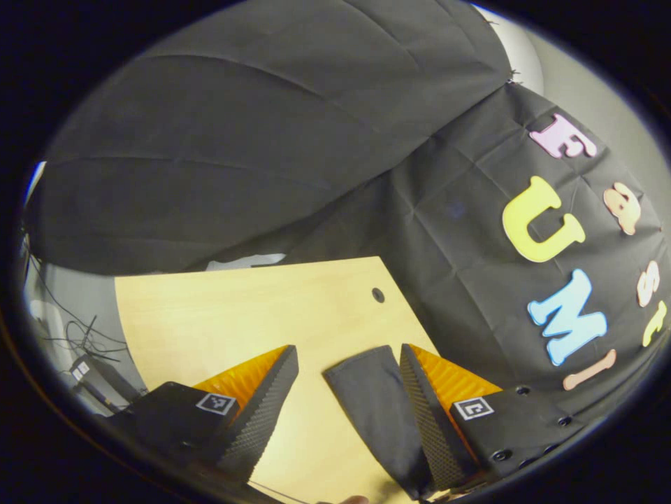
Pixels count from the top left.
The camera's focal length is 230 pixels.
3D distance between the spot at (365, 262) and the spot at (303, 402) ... 554 mm
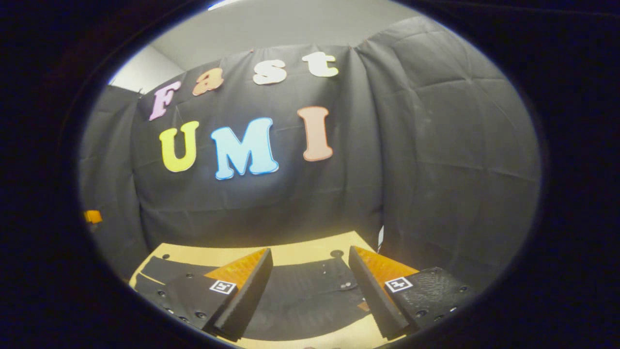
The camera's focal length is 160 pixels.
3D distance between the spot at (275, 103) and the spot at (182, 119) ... 616 mm
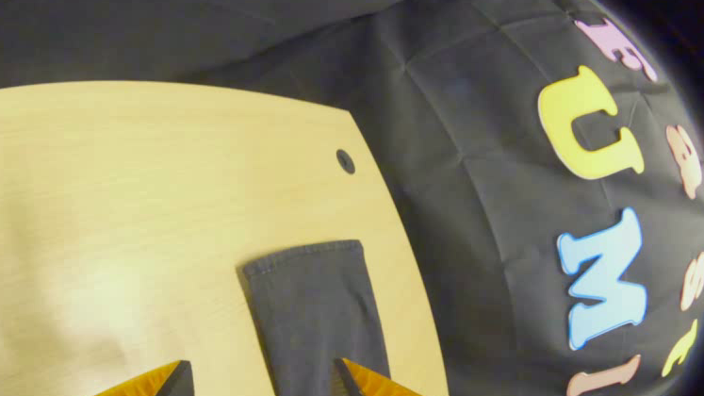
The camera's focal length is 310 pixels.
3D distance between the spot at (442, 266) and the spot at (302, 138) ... 506 mm
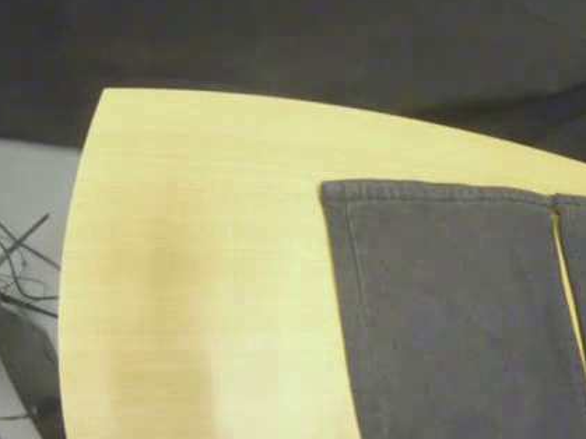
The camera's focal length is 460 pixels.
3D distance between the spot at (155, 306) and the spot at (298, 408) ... 115 mm
